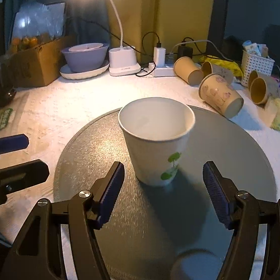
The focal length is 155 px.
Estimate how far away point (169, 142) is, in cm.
11.8
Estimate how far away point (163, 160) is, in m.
0.13
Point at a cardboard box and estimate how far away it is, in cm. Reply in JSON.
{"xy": [37, 62], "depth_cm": 31.0}
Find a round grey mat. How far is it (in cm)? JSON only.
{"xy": [228, 159], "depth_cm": 20.5}
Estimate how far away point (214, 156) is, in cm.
21.0
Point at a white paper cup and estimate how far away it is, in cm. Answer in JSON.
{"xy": [157, 142], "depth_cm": 11.5}
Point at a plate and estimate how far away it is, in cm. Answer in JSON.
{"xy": [84, 75], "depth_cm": 40.0}
